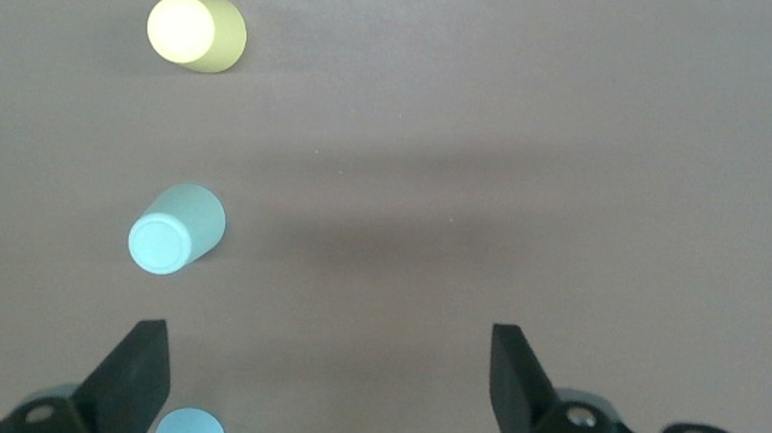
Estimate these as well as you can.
From the end effector fingertips to the blue cup located at (184, 222) it is 35.7 cm.
